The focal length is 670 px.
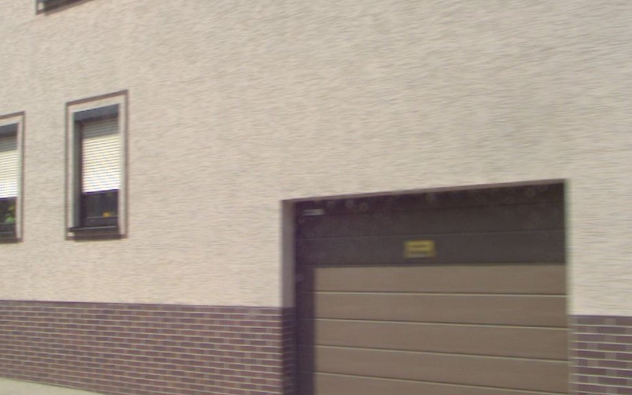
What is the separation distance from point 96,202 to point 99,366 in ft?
6.46

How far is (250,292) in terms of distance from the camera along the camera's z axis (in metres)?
6.40

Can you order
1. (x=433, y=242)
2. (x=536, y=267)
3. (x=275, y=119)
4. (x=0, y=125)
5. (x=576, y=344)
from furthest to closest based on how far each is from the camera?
(x=0, y=125) > (x=275, y=119) > (x=433, y=242) > (x=536, y=267) > (x=576, y=344)

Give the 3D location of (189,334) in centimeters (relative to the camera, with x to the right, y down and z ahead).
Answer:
(-130, 136, 670)

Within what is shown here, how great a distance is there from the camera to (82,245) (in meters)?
7.50

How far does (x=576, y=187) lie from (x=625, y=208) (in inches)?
13.8

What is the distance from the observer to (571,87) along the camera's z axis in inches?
210

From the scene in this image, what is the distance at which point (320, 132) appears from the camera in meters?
6.24

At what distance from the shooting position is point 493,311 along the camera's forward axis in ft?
18.8

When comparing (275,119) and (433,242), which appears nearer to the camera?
(433,242)

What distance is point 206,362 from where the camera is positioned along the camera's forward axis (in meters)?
6.54

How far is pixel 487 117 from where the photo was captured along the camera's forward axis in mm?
5569

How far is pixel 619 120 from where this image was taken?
517 cm

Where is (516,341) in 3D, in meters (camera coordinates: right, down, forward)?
(1.62, 1.14, 5.64)

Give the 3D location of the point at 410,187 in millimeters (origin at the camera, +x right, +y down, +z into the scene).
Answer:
(774, -73, 5788)

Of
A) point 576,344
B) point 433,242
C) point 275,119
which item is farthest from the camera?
point 275,119

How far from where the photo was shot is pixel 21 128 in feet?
26.7

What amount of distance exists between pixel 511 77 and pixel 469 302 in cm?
178

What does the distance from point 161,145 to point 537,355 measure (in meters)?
4.15

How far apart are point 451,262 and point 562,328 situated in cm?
100

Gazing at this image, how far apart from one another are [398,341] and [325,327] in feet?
2.39

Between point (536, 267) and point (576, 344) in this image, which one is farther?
point (536, 267)

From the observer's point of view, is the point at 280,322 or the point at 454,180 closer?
the point at 454,180
